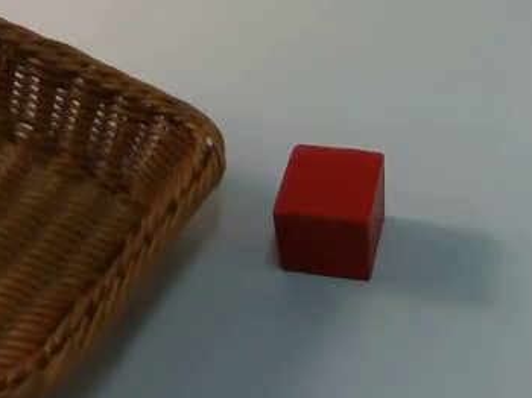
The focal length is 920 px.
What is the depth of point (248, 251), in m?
0.511
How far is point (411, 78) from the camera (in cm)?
60.3
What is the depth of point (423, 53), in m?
0.619
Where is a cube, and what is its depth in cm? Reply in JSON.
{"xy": [330, 210], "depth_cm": 46.1}
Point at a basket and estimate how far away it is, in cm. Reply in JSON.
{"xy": [102, 292], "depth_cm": 44.1}
